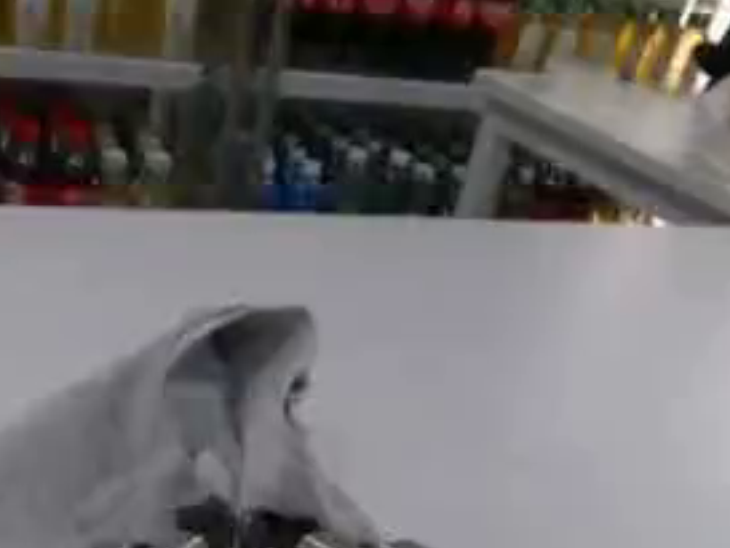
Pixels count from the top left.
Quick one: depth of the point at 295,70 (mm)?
1403mm
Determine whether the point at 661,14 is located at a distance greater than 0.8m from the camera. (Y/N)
Y
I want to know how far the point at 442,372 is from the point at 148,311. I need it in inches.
6.2in
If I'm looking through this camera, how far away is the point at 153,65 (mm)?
1271mm
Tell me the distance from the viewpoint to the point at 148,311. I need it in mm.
453mm
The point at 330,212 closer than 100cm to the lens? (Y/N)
N
